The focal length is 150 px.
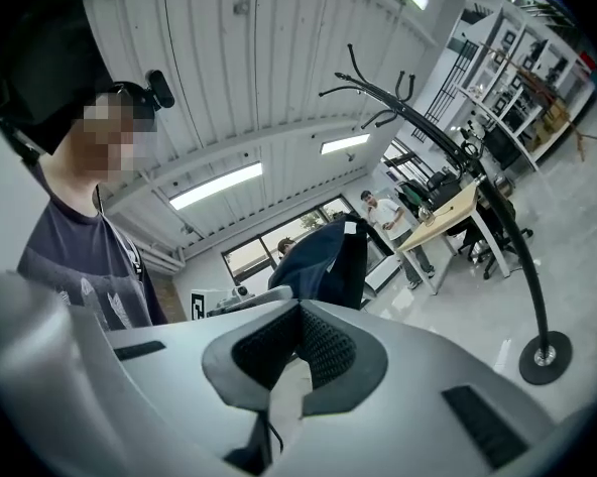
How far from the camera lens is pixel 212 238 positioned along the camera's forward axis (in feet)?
10.59

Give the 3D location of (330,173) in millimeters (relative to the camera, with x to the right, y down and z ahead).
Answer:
(848, -1725, 3835)

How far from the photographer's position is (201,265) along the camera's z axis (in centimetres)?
317.1

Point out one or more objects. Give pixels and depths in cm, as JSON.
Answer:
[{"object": "coat rack", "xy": [431, 130], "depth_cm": 36.8}, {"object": "cap", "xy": [320, 255], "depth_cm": 20.3}]

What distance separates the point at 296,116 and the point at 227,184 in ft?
4.57

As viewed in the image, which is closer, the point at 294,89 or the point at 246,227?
the point at 294,89

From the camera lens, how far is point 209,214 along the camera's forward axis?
2.63 metres

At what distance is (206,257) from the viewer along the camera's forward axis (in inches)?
128.40

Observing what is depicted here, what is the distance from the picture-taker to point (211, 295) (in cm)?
22.4

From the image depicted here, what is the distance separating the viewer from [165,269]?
2.54m

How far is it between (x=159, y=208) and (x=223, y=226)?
1462 millimetres

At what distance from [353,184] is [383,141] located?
1579 millimetres

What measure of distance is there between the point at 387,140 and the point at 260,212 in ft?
13.13

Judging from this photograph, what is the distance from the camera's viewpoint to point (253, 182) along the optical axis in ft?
8.51

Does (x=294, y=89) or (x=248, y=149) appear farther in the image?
(x=248, y=149)

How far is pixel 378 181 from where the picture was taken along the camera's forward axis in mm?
4808

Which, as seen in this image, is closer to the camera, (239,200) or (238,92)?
(238,92)

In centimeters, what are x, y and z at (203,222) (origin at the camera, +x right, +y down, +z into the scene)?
(-186.1, -29.7, 271.5)
